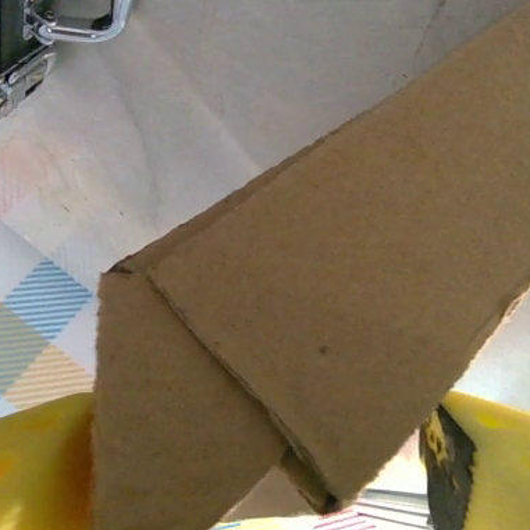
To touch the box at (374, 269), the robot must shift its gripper 18 mm to the right, 25 mm up and 8 mm forward.
